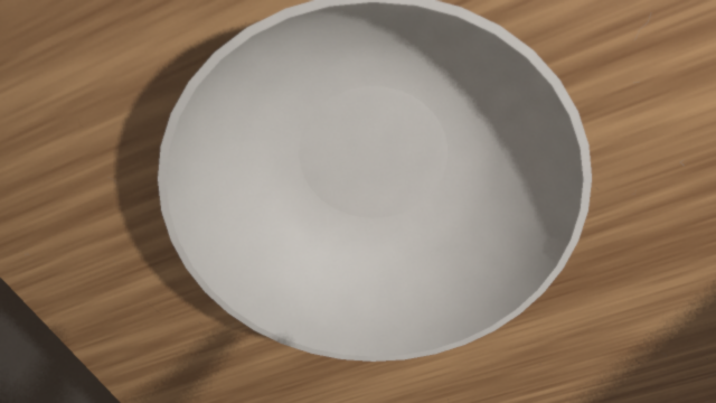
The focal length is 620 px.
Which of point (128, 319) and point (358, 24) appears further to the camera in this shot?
point (128, 319)

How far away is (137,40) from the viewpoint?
248mm

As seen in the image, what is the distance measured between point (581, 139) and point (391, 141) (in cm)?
8.1

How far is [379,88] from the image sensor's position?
252mm

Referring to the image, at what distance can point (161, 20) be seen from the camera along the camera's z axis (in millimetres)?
243

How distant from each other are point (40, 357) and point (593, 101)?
0.687 m

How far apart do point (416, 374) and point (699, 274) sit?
154mm

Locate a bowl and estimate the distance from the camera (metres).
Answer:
(375, 177), 0.275 metres

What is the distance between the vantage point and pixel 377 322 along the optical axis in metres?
0.284

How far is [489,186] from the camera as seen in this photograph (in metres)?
0.269

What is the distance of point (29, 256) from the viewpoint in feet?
1.010

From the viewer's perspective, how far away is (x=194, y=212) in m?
0.250

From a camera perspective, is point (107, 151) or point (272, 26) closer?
point (272, 26)

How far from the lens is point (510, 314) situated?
0.259 metres

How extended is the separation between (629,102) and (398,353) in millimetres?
144

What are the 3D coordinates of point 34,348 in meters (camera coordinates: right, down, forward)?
(-0.370, 0.168, 0.710)

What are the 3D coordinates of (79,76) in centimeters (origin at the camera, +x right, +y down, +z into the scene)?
(-11.5, -5.1, 25.6)

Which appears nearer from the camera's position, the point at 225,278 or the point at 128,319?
the point at 225,278
